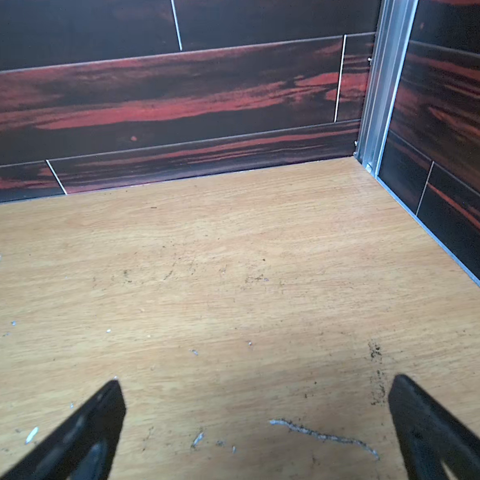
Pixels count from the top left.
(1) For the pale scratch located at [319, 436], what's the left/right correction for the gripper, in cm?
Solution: right by 4.2 cm
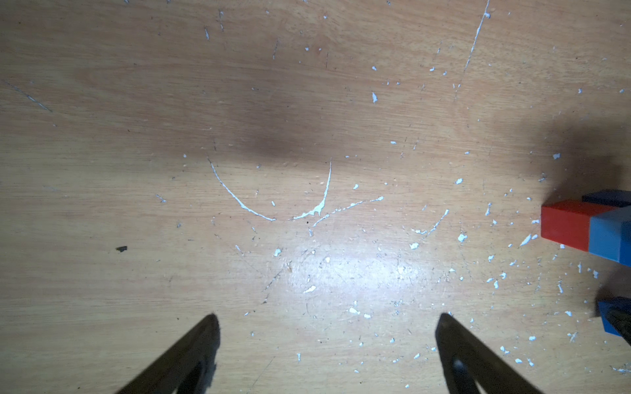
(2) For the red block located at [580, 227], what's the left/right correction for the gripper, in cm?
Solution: right by 23.9 cm
